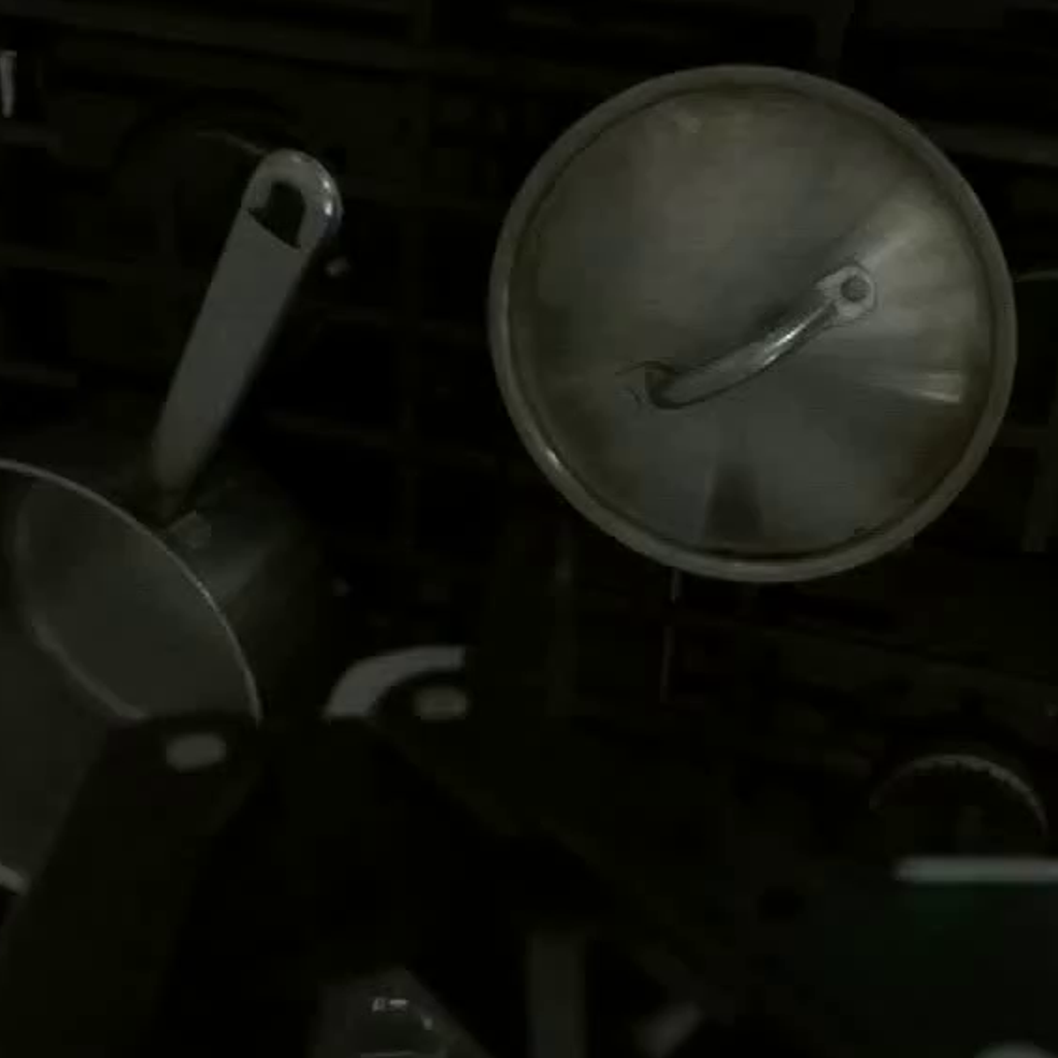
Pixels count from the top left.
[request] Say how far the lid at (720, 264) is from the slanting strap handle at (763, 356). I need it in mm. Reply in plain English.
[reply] I get 47 millimeters.
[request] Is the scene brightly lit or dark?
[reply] The scene is dark.
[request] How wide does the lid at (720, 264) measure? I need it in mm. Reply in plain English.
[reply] Maybe 192 millimeters.
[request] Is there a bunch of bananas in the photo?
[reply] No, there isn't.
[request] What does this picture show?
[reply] A dimly lit view of a round metal lid with an arched handle, a metal pan with a long handle to its left, and dark objects along the bottom.
